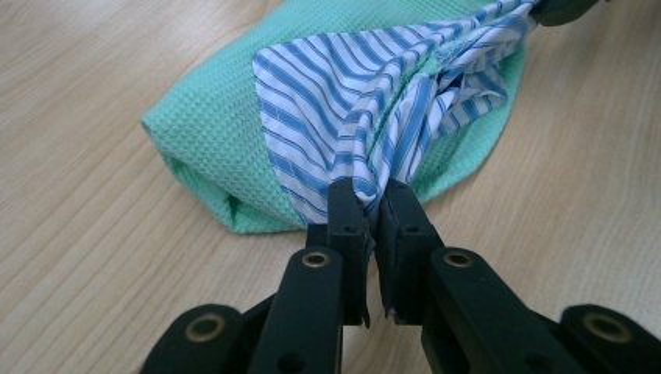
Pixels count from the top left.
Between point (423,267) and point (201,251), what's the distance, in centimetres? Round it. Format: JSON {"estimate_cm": 9}
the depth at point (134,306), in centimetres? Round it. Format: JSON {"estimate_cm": 13}
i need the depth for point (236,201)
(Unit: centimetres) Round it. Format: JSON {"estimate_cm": 14}
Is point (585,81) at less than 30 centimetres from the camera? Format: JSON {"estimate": true}
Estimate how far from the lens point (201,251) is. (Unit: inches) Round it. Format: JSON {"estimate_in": 5}
